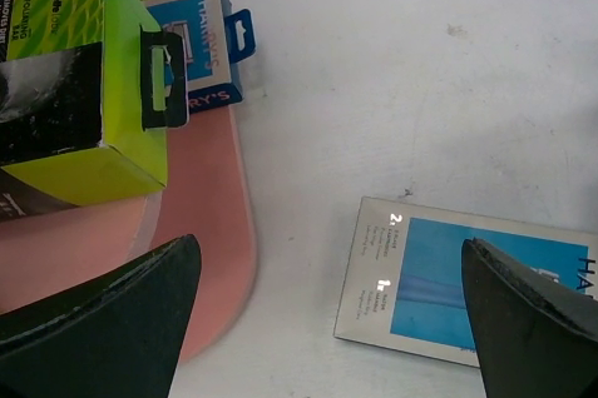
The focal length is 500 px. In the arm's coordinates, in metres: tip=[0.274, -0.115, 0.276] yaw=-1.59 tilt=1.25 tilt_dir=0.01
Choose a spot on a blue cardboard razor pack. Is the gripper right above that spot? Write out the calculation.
Blue cardboard razor pack: pixel (218, 34)
Spot straight below the gripper: (376, 324)
Offset right in the image ≈ -0.133 m
Offset up in the image ≈ 0.241 m
Image right, in the arm's axes = (cos(yaw), sin(yaw)) = (cos(-1.59), sin(-1.59)) = (-0.019, -1.000)
Image up, in the arm's axes = (-sin(yaw), cos(yaw)) = (1.000, -0.019)
Move = offset right × image right + offset up × image up = -0.133 × (-0.019, -1.000) + 0.241 × (1.000, -0.019) = (0.244, 0.128) m
Target = tip + move = (0.274, -0.115) + (0.244, 0.128) = (0.518, 0.013) m
Length of the move = √(0.244² + 0.128²) = 0.276 m
Lined up (within 0.02 m)? 0.276 ≥ 0.02, so no
